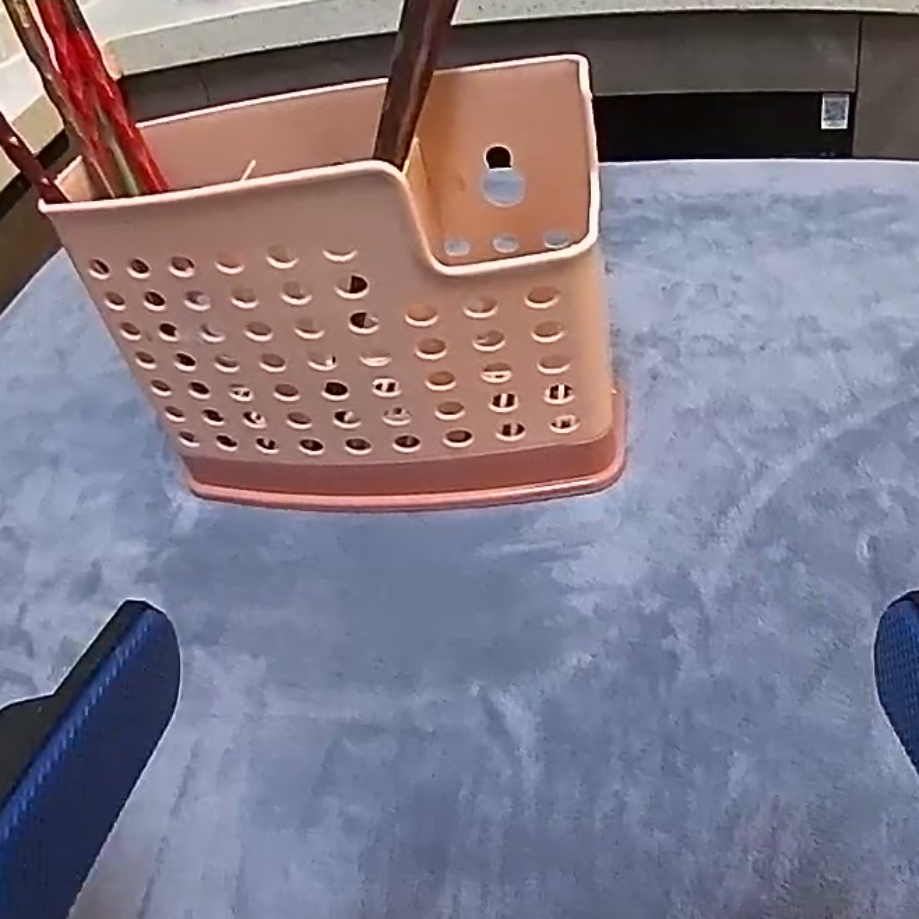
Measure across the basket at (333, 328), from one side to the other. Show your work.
Real span ≈ 15.7 cm
Opposite edges: (311, 91), (359, 509)
Span in the image = sqrt((359 - 311)^2 + (509 - 91)^2) = 421 px
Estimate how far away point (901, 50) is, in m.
0.661
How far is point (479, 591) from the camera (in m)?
0.293
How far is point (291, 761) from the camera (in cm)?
24.9
